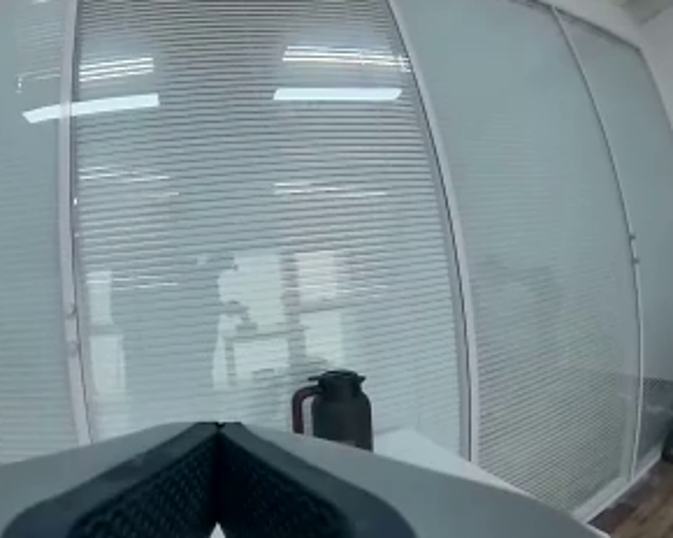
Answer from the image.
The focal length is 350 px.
Q: How far is the point at x=226, y=165 located from the point at x=77, y=80 (meters)? A rough figure will do.
A: 0.53 m
Q: What is the true 3D distance from the point at x=333, y=295 to the point at x=342, y=230 (meters)? A rough figure will do.
A: 0.18 m
Q: what is distance of the point at x=52, y=256 to the camera
Report lengths in meters. A rough figure will do.
A: 0.68 m
Q: Out of the point at x=49, y=349 and the point at x=342, y=230, which one is the farther away?
A: the point at x=342, y=230
Q: How long would a straight line from the point at x=52, y=256 to the point at x=49, y=349 be (meters)? A rough figure will do.
A: 0.24 m
Q: Give me the range from the camera to the point at x=77, y=80. Report lengths in meters. A rough figure will do.
A: 0.73 m
Q: Tell me how far into the scene the point at x=226, y=165 sits, measured from the camera. Report lengths in meters. A rough figure will do.
A: 0.87 m
